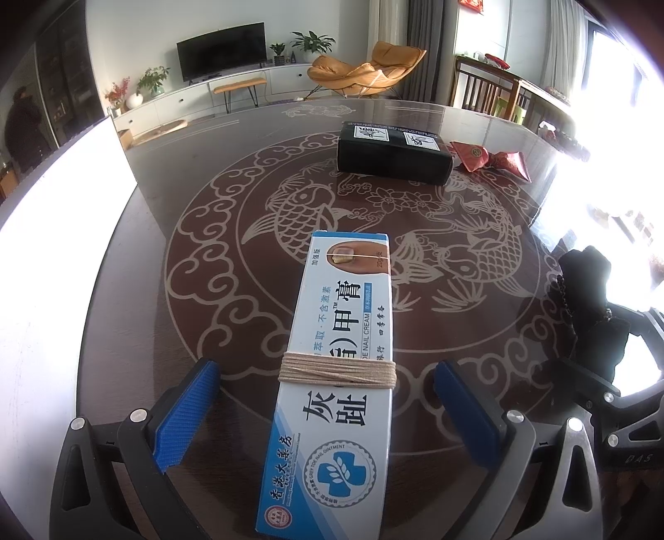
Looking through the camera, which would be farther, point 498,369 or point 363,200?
point 363,200

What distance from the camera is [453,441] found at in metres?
0.087

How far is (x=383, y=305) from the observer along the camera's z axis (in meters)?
0.099

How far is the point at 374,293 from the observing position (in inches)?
4.02

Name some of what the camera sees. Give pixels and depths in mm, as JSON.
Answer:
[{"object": "nail cream box", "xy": [339, 429], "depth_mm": 71}, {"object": "dark round worktop", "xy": [174, 175], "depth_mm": 222}]

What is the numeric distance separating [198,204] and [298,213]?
89 mm

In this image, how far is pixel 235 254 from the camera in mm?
151

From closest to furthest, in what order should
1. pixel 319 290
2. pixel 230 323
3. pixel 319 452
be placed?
pixel 319 452 < pixel 319 290 < pixel 230 323

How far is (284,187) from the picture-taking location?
19.3cm

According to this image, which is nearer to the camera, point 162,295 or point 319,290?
point 319,290

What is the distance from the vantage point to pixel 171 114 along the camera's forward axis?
1.785 m

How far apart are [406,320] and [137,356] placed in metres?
0.149

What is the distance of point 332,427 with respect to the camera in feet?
0.235

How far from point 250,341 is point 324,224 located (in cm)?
9.0

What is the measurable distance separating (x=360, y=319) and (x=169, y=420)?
0.077 meters

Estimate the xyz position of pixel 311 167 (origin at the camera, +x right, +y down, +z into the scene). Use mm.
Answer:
(-13, -108, 212)

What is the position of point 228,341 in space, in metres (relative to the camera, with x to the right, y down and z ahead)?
(-0.048, 0.027, 0.119)

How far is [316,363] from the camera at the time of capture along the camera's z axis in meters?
0.085
